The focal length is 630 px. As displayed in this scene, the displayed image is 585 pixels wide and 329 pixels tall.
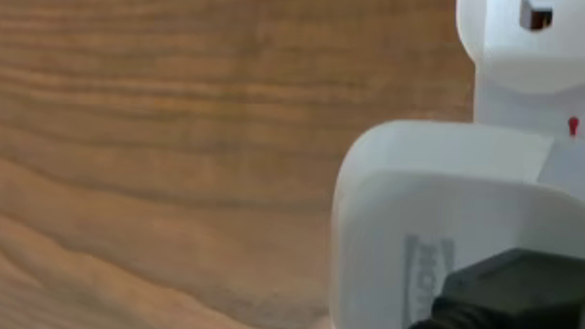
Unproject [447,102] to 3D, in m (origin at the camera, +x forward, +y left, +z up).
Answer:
(0.155, -0.040, 0.016)

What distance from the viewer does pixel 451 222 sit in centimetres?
9.1

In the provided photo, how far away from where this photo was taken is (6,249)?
0.952 feet

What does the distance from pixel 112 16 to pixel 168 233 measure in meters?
0.078

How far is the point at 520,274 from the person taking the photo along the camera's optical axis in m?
0.070

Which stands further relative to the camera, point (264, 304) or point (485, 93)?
point (264, 304)

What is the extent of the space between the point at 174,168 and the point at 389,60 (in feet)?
0.294

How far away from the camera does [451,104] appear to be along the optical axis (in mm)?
154

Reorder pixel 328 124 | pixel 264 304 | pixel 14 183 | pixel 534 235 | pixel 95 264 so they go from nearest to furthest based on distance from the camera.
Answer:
pixel 534 235
pixel 328 124
pixel 264 304
pixel 95 264
pixel 14 183

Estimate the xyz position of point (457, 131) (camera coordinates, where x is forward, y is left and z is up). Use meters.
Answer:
(0.096, -0.026, 0.005)

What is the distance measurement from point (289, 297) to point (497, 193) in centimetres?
11.6

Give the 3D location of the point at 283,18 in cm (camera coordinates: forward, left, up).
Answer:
(18.6, 0.1, 4.2)

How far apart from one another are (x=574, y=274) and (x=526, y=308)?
1.7cm

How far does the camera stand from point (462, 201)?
0.295ft

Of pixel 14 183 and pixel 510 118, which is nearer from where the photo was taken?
pixel 510 118

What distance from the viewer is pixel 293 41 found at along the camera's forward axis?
185 mm

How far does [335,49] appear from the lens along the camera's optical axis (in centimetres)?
17.5

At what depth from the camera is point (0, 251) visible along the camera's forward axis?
0.294 meters

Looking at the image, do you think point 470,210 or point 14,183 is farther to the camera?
point 14,183

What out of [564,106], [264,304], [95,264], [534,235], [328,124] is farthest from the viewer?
[95,264]

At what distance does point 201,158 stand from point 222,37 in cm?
3.9

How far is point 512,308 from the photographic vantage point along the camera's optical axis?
5.7 centimetres
